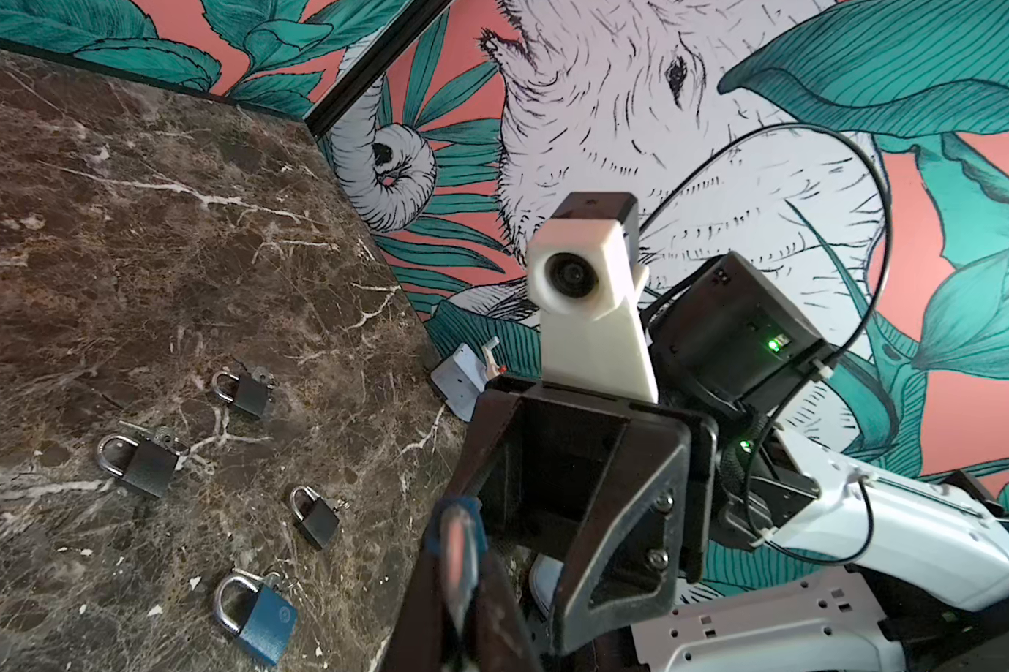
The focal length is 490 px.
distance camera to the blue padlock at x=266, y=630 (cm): 34
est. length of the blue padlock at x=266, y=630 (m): 0.06
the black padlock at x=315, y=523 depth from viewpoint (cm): 42
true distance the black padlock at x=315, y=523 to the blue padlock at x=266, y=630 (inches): 3
